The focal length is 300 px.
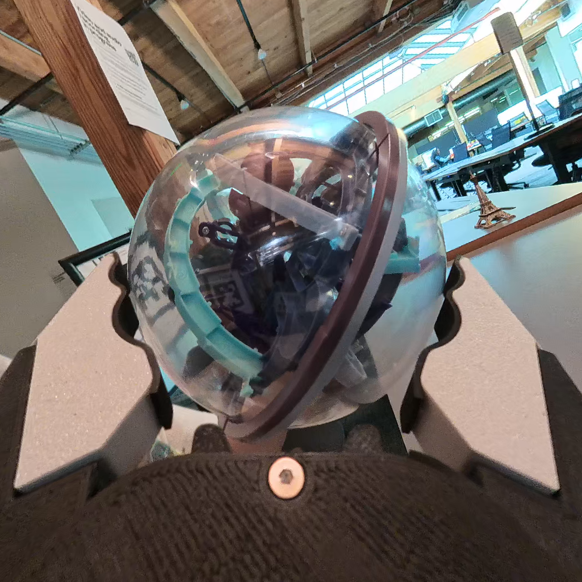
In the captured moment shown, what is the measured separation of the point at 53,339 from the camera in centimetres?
8.0

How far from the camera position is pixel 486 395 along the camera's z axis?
0.070 metres

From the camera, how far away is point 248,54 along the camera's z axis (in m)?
3.914

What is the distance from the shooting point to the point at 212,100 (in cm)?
454.5

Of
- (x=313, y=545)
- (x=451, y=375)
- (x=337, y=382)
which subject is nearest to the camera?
(x=313, y=545)

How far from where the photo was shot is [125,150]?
33.88 inches

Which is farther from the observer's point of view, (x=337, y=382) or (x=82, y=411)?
(x=337, y=382)

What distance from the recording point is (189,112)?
14.921 feet

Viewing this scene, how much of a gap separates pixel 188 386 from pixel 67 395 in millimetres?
55

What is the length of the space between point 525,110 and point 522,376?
6.786 metres

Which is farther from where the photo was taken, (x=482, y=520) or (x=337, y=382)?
(x=337, y=382)

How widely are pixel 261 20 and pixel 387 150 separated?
469.0 cm

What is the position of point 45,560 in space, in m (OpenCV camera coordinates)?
(-0.033, 0.036, 0.044)

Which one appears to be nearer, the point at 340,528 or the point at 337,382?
the point at 340,528

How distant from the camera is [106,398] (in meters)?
0.067

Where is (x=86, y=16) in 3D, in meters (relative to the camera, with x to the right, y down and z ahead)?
(-0.581, -0.783, 0.788)

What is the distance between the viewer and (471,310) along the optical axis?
92 millimetres

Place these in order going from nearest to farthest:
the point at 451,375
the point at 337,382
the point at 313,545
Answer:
1. the point at 313,545
2. the point at 451,375
3. the point at 337,382

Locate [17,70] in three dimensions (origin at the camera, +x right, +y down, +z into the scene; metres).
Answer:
(-2.269, -1.837, 2.322)

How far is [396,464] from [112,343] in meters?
0.070

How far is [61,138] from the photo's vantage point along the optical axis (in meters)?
3.029

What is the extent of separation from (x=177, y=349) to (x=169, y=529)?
72 millimetres

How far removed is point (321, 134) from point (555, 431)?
10.6 cm
